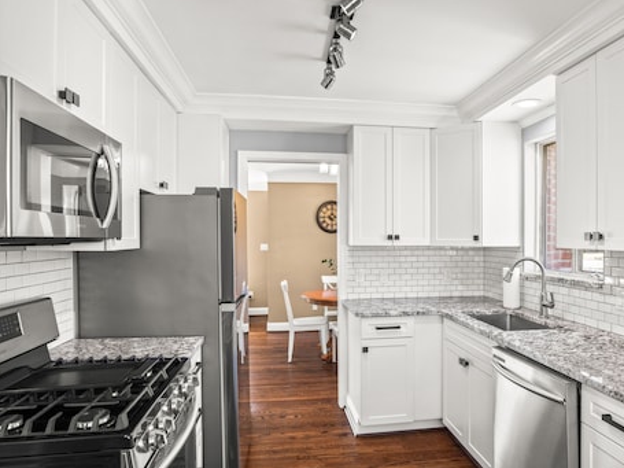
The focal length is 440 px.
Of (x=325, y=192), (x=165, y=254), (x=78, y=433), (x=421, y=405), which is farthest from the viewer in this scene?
(x=325, y=192)

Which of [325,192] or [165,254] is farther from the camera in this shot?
[325,192]

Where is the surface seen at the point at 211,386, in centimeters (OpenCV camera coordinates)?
(-55, 85, 253)

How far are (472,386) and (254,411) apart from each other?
6.18 ft

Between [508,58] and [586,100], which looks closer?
[586,100]

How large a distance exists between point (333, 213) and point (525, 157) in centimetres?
393

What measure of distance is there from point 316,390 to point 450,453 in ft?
5.04

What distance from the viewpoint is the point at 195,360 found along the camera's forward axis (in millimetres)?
2356

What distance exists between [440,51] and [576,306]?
1790mm

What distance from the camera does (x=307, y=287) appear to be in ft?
23.0

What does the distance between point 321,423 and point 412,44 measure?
2.81m

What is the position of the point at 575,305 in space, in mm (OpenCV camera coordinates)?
(1678, 454, 2651)

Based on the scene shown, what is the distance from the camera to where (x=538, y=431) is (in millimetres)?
1945

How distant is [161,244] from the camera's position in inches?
98.6

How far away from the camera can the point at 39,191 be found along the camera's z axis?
1279mm

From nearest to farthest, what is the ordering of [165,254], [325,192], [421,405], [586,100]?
[586,100] → [165,254] → [421,405] → [325,192]

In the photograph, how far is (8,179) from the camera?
114cm

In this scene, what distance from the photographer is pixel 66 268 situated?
2.41m

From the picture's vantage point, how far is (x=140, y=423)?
1.35 meters

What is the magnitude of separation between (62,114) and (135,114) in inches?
41.5

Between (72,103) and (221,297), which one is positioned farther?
(221,297)

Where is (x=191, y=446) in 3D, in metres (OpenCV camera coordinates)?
(-0.51, 0.91, 1.95)

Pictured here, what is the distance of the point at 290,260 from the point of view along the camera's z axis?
22.8ft
